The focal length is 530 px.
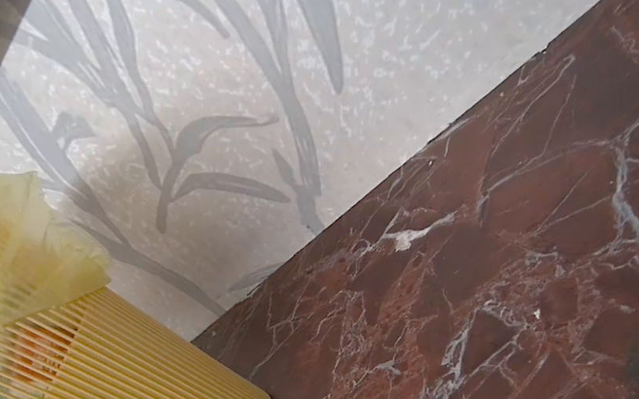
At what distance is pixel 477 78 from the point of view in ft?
1.733

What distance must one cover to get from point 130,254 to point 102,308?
302 millimetres

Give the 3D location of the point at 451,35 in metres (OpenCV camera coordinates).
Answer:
(0.116, -0.131, 0.517)

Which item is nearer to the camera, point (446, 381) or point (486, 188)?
point (446, 381)

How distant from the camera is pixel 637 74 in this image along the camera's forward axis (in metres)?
0.392

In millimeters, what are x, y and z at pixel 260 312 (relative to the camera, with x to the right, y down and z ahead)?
(-72, 128, 625)

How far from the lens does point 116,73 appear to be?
1.821ft

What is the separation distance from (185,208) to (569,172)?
0.425 meters

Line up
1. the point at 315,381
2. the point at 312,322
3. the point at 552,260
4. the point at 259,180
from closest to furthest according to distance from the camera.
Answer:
the point at 552,260 < the point at 315,381 < the point at 312,322 < the point at 259,180

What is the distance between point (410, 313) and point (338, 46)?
0.246 meters

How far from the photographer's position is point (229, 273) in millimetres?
698

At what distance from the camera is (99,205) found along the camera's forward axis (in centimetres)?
64.8

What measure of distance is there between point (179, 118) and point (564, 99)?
0.364m

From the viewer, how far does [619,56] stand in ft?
1.362

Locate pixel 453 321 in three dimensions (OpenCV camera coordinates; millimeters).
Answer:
(96, 84, 382)

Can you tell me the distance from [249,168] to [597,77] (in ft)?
1.123

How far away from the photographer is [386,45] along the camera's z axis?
0.526m

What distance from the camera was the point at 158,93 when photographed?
565mm

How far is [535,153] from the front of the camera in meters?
0.422

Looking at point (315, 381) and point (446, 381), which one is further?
point (315, 381)

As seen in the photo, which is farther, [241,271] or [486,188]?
[241,271]

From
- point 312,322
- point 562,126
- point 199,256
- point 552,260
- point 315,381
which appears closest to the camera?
point 552,260

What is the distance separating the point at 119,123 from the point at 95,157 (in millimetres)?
57
